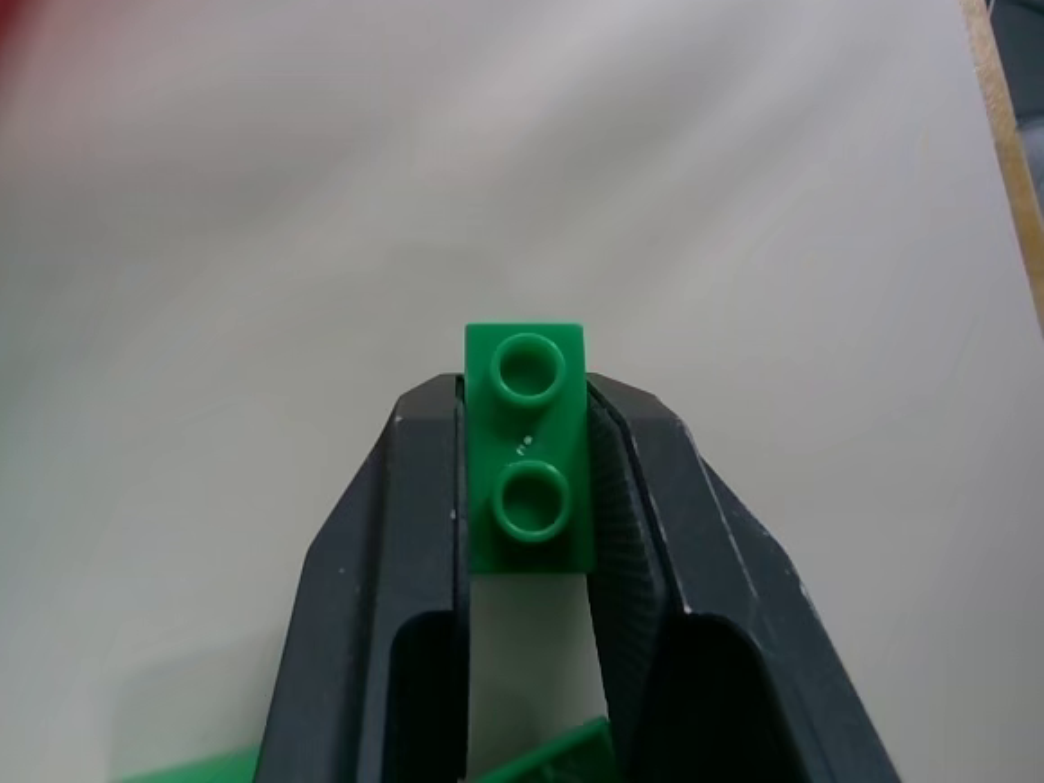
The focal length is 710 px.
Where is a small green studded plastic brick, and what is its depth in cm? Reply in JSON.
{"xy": [526, 378], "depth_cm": 9.2}
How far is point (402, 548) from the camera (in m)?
0.063
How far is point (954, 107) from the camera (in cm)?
12.2
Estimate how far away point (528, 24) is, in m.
0.132
